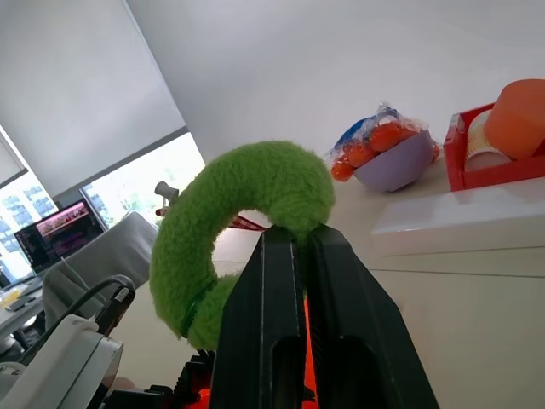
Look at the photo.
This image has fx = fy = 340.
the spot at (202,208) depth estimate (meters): 0.099
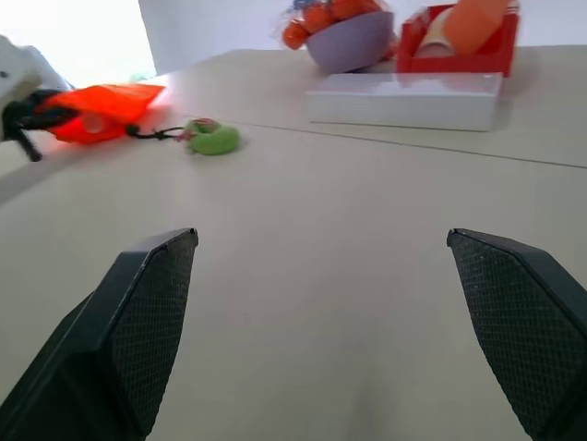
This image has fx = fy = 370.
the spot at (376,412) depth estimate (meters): 0.132
